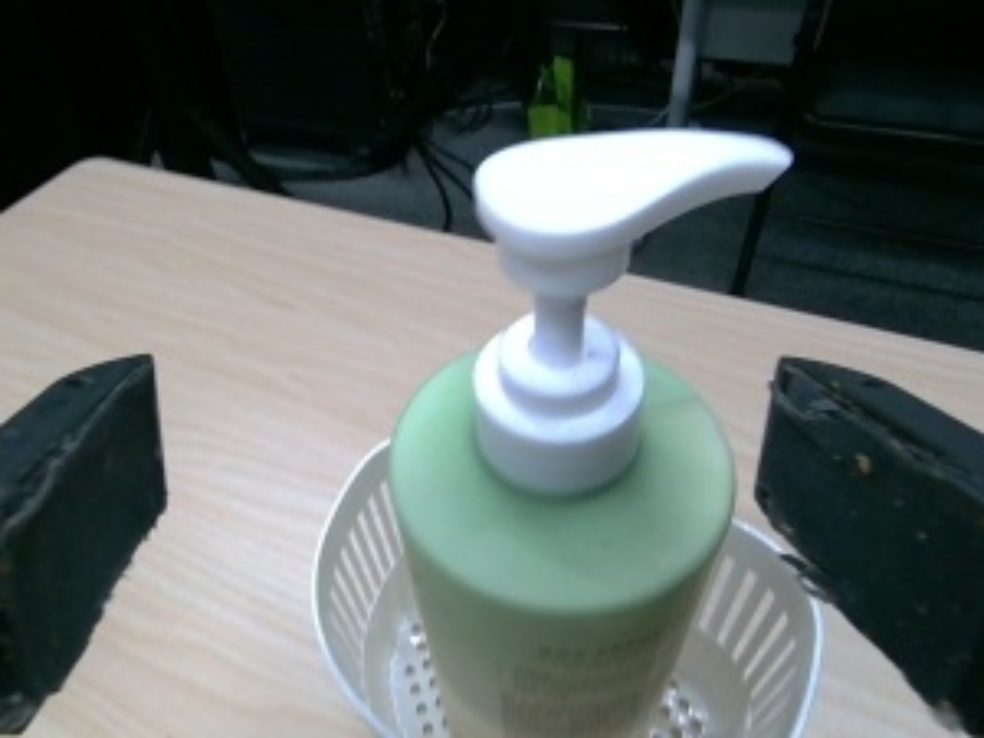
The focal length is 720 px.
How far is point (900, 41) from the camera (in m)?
1.033
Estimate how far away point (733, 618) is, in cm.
26.3
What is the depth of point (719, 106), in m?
1.793
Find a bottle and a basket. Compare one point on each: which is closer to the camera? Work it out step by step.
Bottle: pixel (562, 457), depth ≈ 13.9 cm
Basket: pixel (739, 693), depth ≈ 26.8 cm
Compare the depths: 13.9 < 26.8
Answer: bottle
